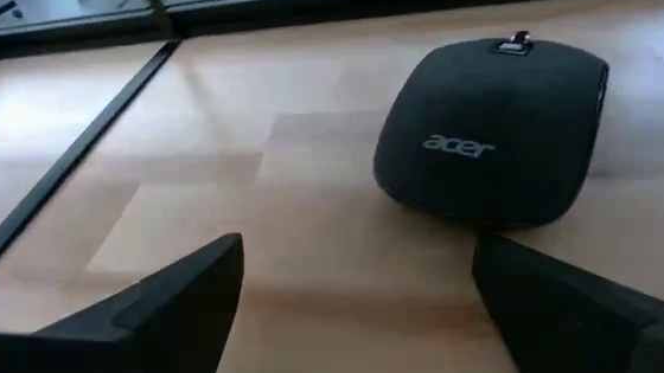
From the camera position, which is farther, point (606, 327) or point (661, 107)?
point (661, 107)

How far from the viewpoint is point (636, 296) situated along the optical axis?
68 mm

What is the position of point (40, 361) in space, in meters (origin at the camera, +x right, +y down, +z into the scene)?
(-0.030, 0.018, 0.039)

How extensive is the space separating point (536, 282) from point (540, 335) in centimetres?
1.1

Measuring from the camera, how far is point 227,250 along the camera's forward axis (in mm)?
92

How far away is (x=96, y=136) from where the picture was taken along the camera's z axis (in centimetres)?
21.1

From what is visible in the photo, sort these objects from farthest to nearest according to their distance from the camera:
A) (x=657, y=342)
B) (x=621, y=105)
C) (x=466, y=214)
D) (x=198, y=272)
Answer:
(x=621, y=105) > (x=466, y=214) > (x=198, y=272) > (x=657, y=342)

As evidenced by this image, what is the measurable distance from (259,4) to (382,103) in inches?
5.94

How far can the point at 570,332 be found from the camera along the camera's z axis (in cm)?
7.2

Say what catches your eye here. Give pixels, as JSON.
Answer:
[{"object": "black Acer mouse", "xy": [491, 132]}]

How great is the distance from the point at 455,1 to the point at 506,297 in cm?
22.1

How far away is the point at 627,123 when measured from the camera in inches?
5.83

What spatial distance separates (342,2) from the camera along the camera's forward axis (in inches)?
10.61

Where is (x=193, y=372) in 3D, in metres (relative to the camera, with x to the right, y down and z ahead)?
(-0.027, 0.036, 0.074)

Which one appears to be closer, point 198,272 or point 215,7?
point 198,272

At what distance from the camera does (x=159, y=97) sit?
231 mm

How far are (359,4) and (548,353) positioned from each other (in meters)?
0.25

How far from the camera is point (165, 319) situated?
63 millimetres
